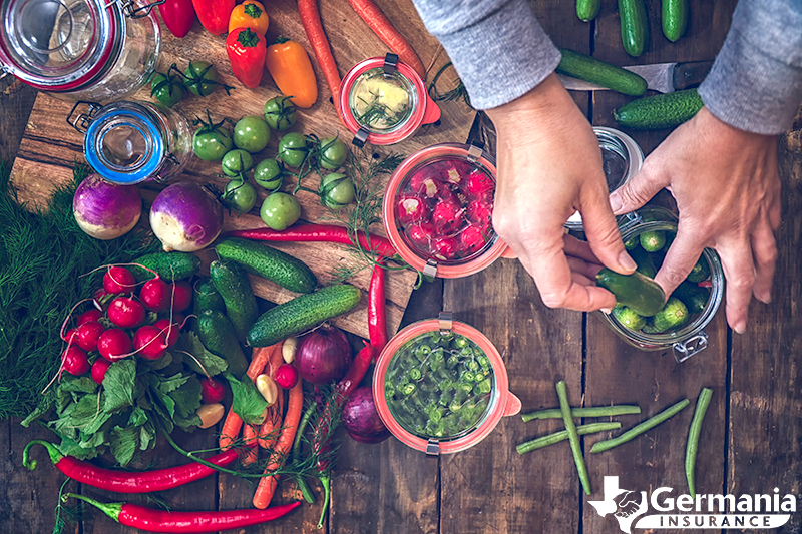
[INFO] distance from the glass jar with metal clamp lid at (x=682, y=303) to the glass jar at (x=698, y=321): 2.2 cm
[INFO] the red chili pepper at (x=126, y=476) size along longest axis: 18.1 cm
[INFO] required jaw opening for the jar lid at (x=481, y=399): 11.1 cm
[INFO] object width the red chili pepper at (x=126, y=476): 1.7 cm
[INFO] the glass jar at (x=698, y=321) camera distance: 54.8 cm
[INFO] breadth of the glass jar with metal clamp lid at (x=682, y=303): 10.0 cm
